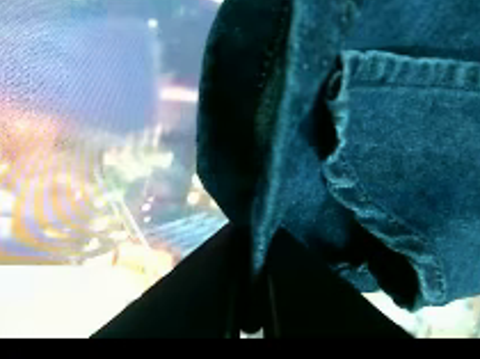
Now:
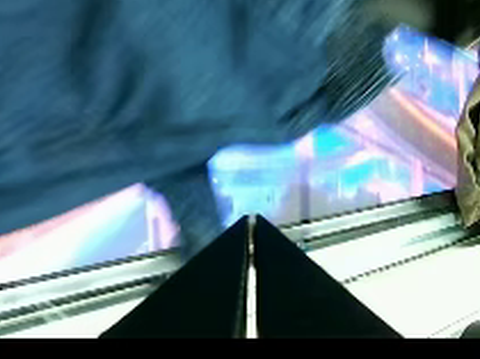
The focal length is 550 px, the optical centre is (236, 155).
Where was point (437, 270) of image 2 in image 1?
out of view
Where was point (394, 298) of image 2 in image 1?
out of view
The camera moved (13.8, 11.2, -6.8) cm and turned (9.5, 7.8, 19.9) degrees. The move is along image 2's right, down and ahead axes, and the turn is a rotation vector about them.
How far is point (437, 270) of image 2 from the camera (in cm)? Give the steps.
Match in image 1: out of view, so can't triangulate
Depth by eye ≈ 58.8 cm
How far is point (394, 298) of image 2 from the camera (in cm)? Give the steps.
Match in image 1: out of view, so can't triangulate
Depth by eye ≈ 54.1 cm
